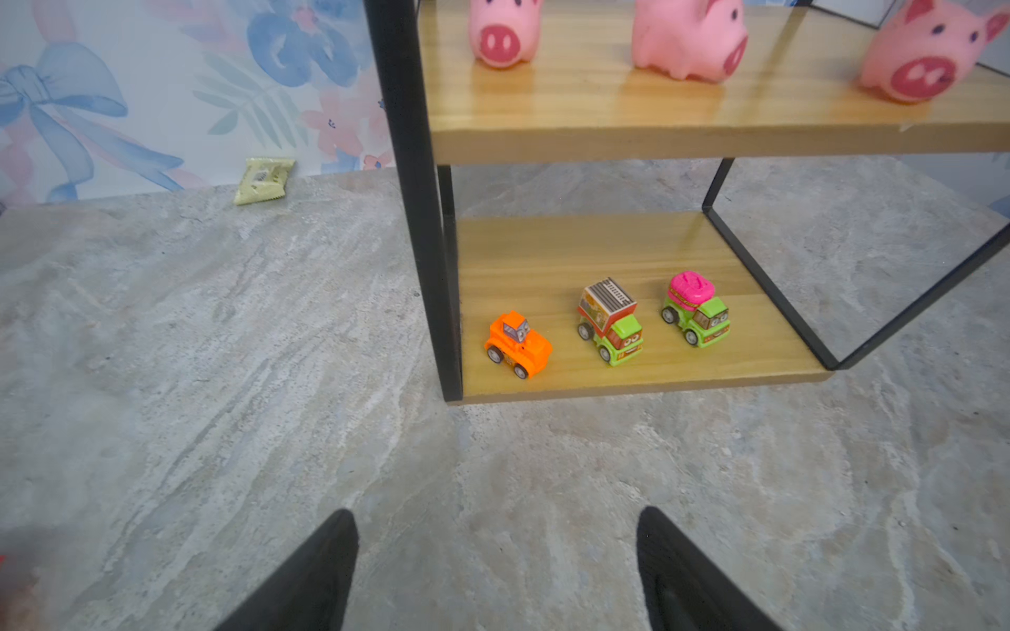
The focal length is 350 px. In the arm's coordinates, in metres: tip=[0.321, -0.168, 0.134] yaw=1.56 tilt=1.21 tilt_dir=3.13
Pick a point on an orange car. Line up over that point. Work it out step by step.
Orange car: pixel (516, 345)
Going straight down, the gripper lands at: (493, 598)
Error right in the image ≈ 0.017 m
Error up in the image ≈ 0.127 m
Image right, in the arm's axes = (cos(yaw), sin(yaw)) = (cos(1.56), sin(1.56)) = (0.011, 1.000)
Image up, in the arm's axes = (-sin(yaw), cos(yaw)) = (-1.000, 0.011)
Move = error right · image right + error up · image up = 0.017 · (0.011, 1.000) + 0.127 · (-1.000, 0.011) = (-0.127, 0.018) m
Target = tip + move = (0.321, -0.168) + (-0.127, 0.018) = (0.194, -0.150) m
Length of the move = √((-0.127)² + 0.018²) = 0.128 m
Already lined up (within 0.02 m)? 0.128 ≥ 0.02, so no
